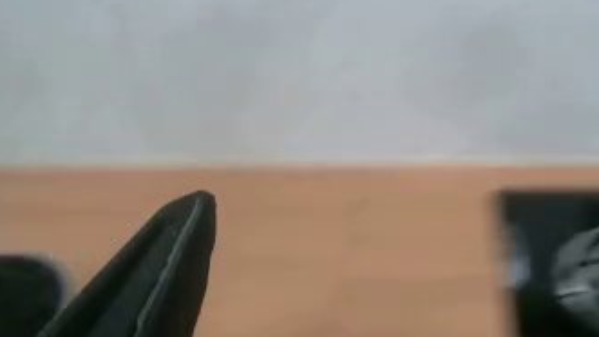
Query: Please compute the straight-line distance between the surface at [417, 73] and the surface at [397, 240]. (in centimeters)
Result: 21.6 cm
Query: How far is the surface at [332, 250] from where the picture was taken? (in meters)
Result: 0.718 m
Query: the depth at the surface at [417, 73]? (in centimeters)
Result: 75.9 cm
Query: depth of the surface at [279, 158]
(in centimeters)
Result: 88.0 cm
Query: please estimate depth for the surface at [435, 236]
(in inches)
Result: 27.9 in
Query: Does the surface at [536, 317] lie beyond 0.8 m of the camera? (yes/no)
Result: no
